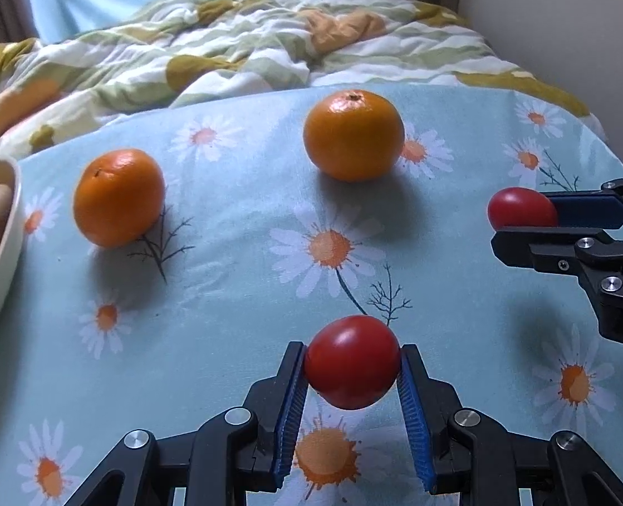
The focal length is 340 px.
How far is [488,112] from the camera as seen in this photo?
0.25m

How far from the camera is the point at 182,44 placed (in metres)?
0.75

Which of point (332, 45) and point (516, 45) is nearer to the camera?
point (332, 45)

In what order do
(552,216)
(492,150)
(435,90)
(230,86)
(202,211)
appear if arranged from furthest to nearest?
(230,86) → (435,90) → (492,150) → (202,211) → (552,216)

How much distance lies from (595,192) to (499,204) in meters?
0.05

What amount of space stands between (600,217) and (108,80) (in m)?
0.88

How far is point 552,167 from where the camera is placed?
216mm

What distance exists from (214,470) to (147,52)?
0.84 metres

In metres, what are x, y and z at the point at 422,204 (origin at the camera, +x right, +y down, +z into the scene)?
(0.065, -0.030, 0.195)

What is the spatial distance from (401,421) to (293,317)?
6.9 cm

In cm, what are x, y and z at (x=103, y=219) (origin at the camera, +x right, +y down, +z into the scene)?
(-10.9, -1.8, 15.5)

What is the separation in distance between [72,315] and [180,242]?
0.08 m

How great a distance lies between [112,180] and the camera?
15.4 cm

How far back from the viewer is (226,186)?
20.5cm

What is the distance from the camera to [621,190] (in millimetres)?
112

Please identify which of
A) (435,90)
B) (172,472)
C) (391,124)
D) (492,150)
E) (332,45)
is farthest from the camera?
(332,45)

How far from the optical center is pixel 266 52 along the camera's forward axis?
0.55m

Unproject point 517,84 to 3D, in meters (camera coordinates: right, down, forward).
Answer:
(0.317, -0.274, 0.426)

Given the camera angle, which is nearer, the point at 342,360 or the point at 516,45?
the point at 342,360

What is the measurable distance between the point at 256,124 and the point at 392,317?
6.56 inches

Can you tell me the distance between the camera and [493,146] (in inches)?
8.86

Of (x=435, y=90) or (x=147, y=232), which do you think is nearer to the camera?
(x=147, y=232)

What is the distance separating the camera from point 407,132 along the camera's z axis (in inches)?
9.09
